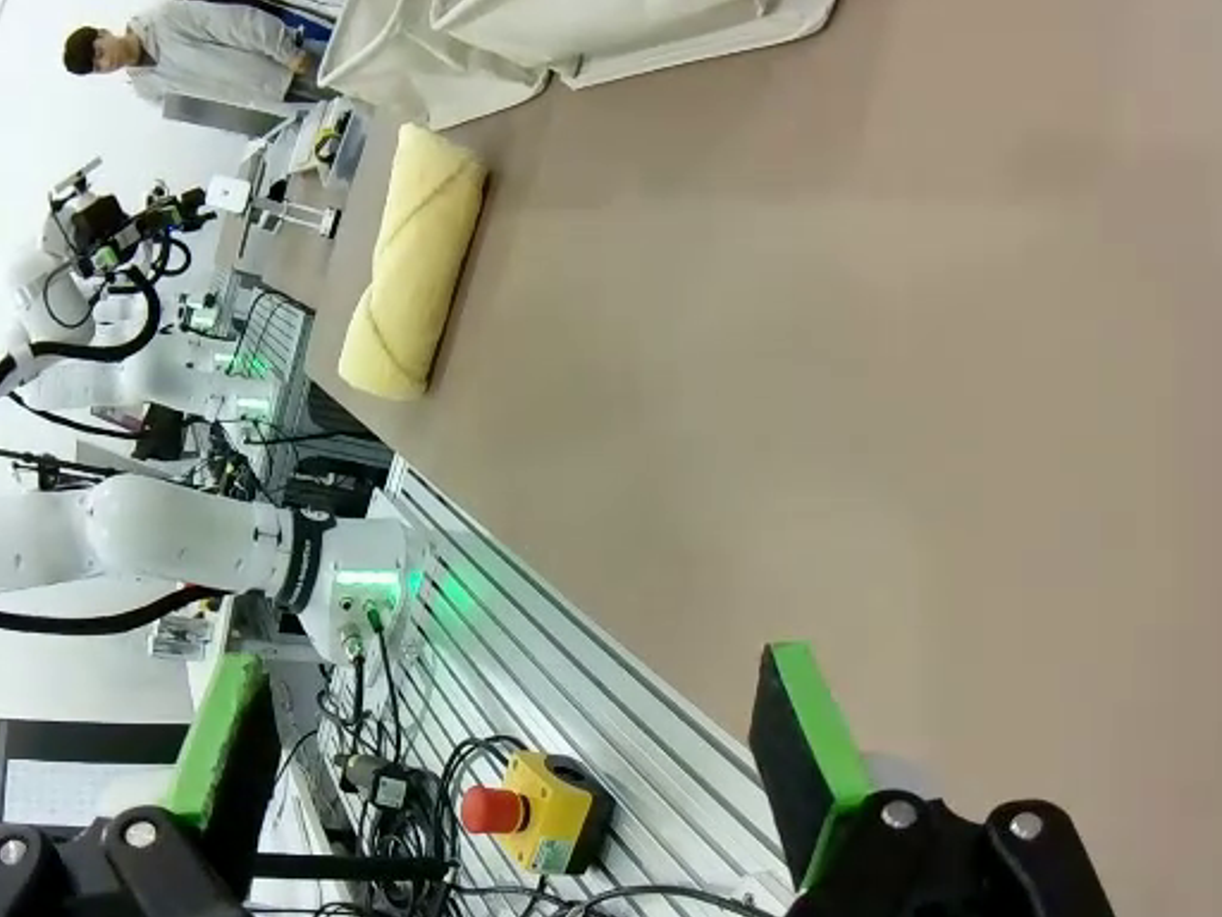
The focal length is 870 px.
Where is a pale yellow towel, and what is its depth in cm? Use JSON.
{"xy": [411, 256], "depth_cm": 68.0}
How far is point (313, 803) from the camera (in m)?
1.253
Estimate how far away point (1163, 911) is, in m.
0.175
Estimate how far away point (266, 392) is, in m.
2.167
